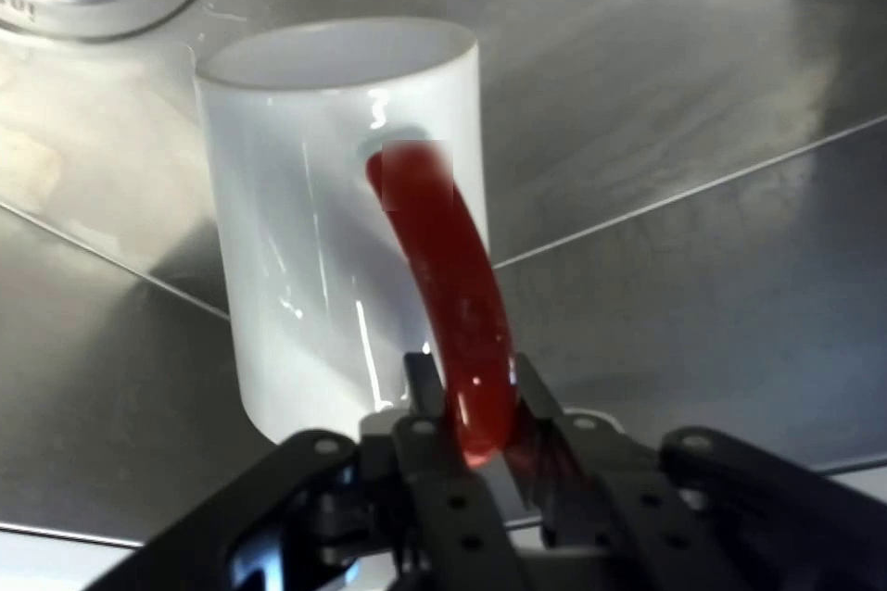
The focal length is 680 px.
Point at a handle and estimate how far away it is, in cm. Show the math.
Pixel: (411, 211)
Edges: (425, 306), (496, 282)
Size in pixels = √((496 − 425)² + (306 − 282)²) = 75 px
Actual size ≈ 1.6 cm
Distance from the camera = focal length × actual size ÷ size in pixels = 680 × 1.6 ÷ 75 = 14.5 cm
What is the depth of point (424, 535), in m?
0.091
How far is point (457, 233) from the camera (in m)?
0.144
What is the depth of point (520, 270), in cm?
38.6
